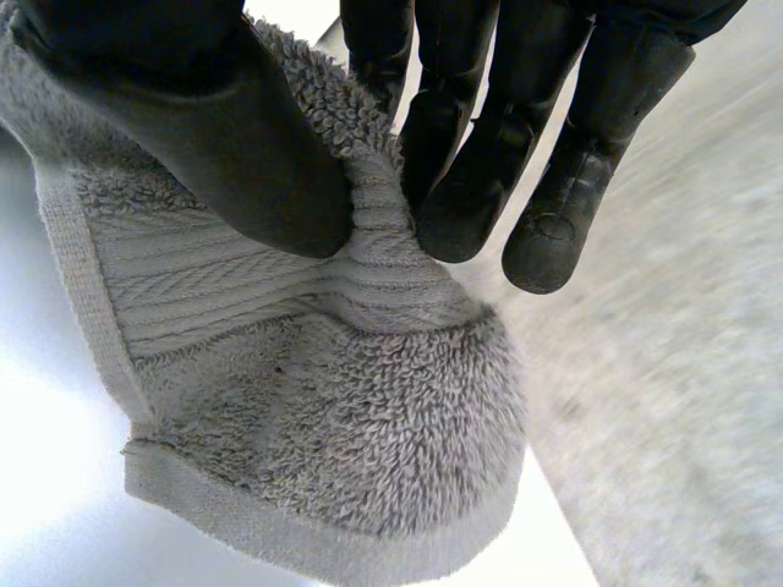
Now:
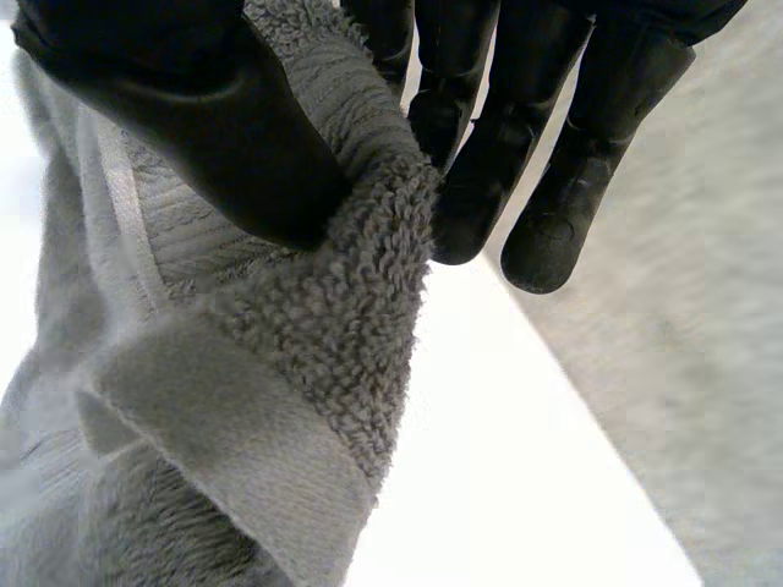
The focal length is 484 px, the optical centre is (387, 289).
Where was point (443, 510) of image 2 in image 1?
out of view
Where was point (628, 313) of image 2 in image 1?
[646, 448]
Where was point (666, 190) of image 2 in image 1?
[704, 307]
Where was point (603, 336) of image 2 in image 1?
[613, 472]
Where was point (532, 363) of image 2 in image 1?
[525, 495]
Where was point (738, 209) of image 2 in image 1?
out of view
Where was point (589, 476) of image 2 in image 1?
out of view
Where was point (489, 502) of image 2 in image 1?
out of view
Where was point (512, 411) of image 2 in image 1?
[501, 564]
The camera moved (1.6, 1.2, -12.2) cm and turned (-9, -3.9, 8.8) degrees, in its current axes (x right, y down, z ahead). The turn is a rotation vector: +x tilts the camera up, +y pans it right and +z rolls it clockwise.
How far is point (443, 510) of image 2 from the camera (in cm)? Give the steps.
Match in image 1: out of view, so can't triangulate
Depth by eye ≈ 42.3 cm
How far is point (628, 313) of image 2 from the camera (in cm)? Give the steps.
Match in image 1: (646, 448)
Lens distortion: small
Corrected for the turn = (646, 448) rotated by (9, 3.9, -8.8) degrees = (697, 329)
Parallax in x = 697 - 628 = 69 px
Pixels from centre = 697 - 387 = 310 px
Depth = (focal length · move right - pixels from centre · move ahead) / parallax = (484 · 1.6 - 310 · (-12.2)) / 69 = (774.4 - (-3782)) / 69 = 4556.4 / 69 = 66.0 cm
